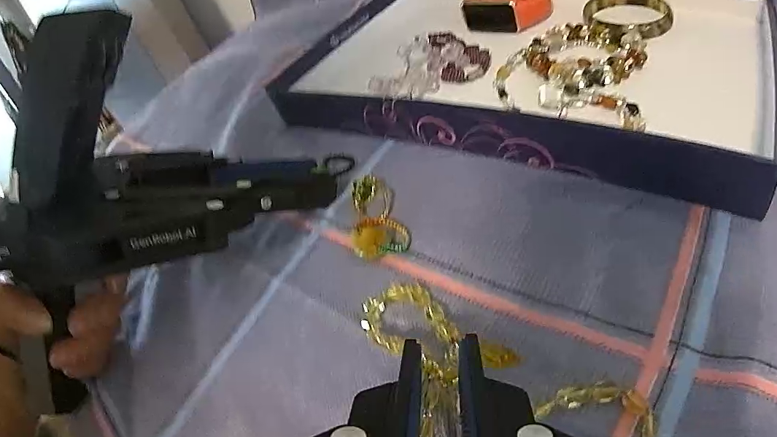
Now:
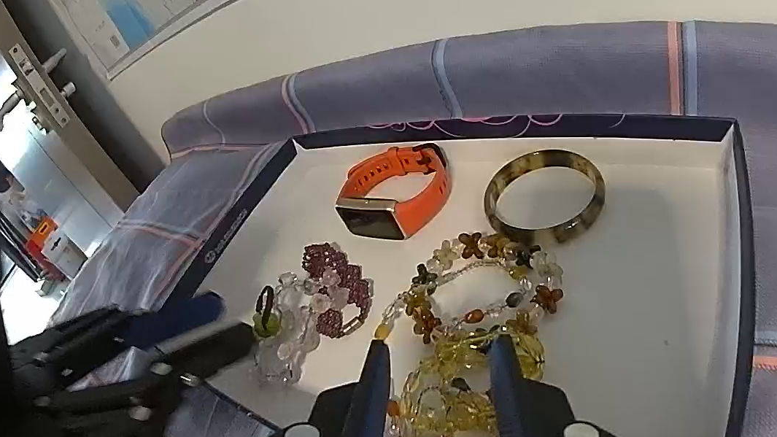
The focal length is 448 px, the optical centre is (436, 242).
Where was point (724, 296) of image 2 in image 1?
[761, 76]
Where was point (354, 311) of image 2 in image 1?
[475, 67]
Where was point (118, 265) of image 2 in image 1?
[210, 77]
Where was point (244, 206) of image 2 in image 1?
[366, 12]
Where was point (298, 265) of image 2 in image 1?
[418, 49]
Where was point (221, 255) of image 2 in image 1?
[343, 42]
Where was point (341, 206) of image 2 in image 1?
[468, 4]
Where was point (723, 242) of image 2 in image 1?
[759, 53]
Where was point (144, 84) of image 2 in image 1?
out of view
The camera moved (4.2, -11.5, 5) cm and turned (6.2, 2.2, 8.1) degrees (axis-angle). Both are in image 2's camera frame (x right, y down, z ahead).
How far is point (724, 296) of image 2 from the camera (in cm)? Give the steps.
Match in image 1: (761, 76)
Lens distortion: too large to triangulate
Estimated depth ≈ 15.2 cm
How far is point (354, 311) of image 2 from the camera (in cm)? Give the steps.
Match in image 1: (475, 67)
Lens distortion: too large to triangulate
Estimated depth ≈ 22.3 cm
